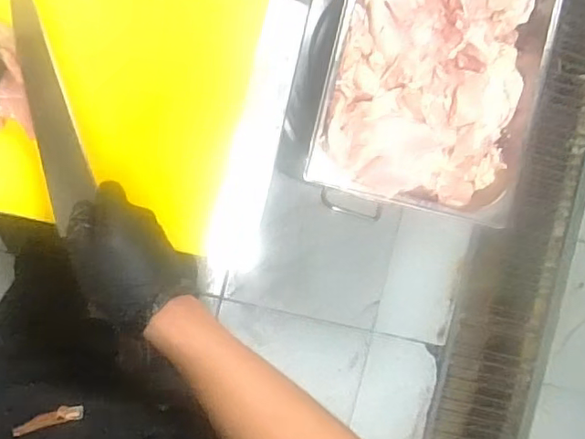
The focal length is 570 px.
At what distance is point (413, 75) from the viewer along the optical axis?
0.874 meters

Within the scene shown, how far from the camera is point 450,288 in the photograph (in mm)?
1567

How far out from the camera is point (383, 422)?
4.995 ft

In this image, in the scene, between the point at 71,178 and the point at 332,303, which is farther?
the point at 332,303

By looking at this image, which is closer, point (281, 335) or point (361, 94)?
point (361, 94)

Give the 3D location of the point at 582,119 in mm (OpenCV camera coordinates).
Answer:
(811, -285, 1647)

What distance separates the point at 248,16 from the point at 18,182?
0.272 m

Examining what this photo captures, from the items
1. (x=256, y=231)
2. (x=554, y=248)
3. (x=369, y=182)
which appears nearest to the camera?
(x=369, y=182)

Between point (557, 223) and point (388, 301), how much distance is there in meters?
0.522

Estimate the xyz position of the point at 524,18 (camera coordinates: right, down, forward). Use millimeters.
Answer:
(361, -315, 904)

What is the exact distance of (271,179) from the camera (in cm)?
138.5

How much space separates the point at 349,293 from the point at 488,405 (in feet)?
1.952

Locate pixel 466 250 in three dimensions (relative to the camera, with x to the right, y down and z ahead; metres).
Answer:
(0.461, 0.080, 1.561)

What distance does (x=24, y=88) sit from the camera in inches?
19.72

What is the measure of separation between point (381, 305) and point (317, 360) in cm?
23.0

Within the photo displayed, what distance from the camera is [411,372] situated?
5.038 ft

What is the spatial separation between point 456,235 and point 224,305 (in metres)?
0.630

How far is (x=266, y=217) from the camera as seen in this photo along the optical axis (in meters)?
1.410

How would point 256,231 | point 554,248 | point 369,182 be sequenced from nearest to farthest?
point 369,182, point 256,231, point 554,248

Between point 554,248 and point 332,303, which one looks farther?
point 554,248

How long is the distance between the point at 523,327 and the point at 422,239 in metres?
0.414

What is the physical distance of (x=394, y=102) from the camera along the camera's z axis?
2.872 feet

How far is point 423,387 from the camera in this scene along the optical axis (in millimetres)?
1554
